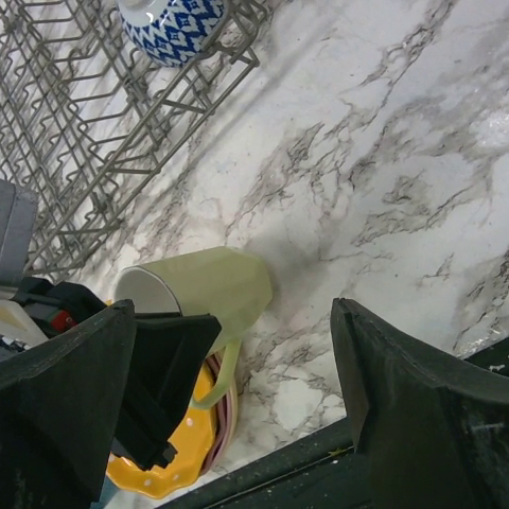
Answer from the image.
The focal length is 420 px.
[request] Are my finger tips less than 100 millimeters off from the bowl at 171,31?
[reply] Nope
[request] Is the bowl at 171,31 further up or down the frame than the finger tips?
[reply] Up
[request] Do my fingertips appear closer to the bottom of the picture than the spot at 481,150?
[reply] Yep
